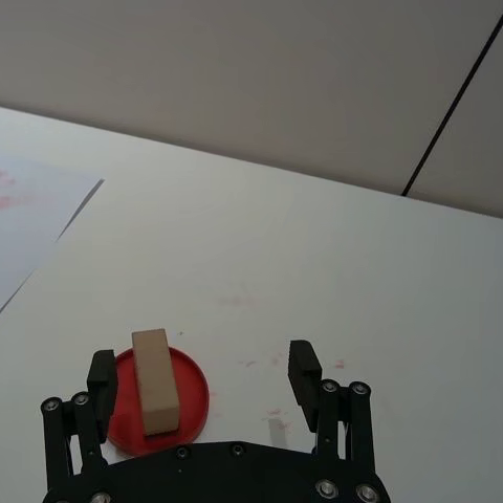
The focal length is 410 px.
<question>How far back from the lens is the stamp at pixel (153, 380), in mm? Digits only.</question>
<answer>201</answer>
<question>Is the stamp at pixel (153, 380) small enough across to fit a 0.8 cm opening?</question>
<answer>no</answer>
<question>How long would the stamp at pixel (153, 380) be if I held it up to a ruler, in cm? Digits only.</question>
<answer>5.1</answer>
